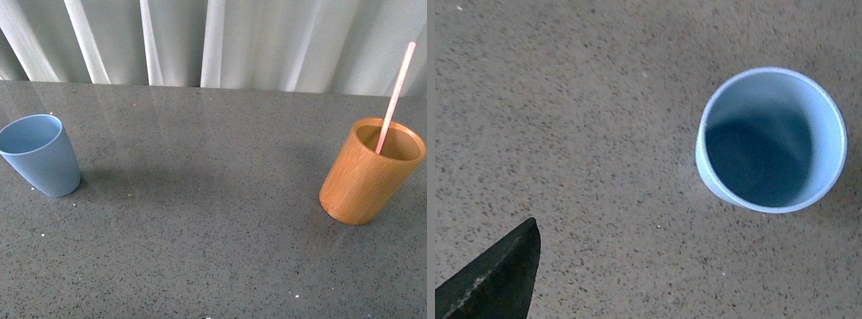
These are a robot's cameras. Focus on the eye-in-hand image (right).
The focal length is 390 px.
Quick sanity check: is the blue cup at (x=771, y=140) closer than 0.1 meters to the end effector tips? No
